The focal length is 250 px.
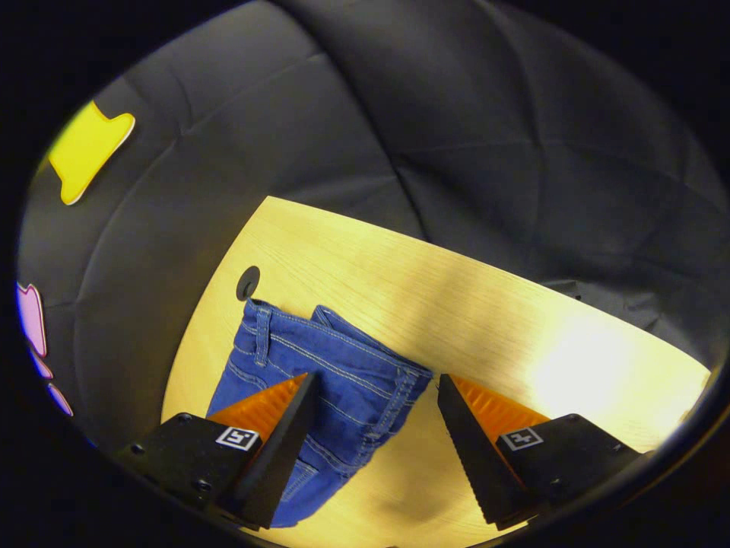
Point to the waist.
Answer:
[337, 350]

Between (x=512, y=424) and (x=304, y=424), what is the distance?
10.4cm

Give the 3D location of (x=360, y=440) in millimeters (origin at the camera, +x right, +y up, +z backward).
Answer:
(-4, -124, -125)

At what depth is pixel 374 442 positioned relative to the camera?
125 mm

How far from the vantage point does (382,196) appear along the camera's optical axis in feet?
1.379

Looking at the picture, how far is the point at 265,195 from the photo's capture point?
1.081ft

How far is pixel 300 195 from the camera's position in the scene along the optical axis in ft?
1.168

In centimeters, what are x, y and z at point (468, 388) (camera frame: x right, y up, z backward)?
(5.7, -7.1, -11.1)

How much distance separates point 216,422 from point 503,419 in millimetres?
119

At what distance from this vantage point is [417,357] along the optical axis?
0.512 feet

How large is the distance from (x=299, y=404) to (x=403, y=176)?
43.0 cm

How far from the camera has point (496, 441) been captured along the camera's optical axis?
0.059 metres

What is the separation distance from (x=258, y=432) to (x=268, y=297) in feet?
0.623

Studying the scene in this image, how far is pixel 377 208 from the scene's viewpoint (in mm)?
421

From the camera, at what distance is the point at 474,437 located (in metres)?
0.072
